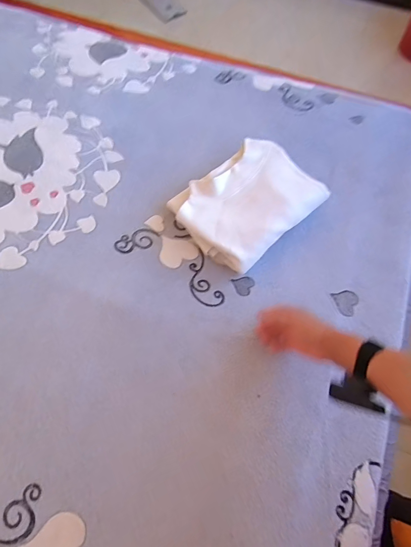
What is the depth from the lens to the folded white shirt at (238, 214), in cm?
73.9
